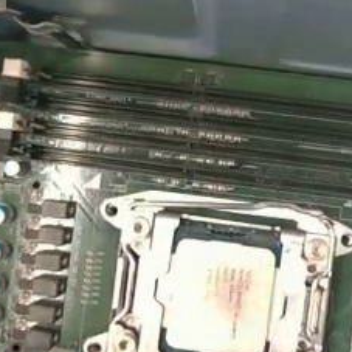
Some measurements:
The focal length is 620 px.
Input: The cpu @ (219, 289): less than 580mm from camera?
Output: Yes
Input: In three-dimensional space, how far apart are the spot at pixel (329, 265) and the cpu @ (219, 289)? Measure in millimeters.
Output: Roughly 44mm
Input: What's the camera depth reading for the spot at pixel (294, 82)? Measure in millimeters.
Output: Roughly 243mm
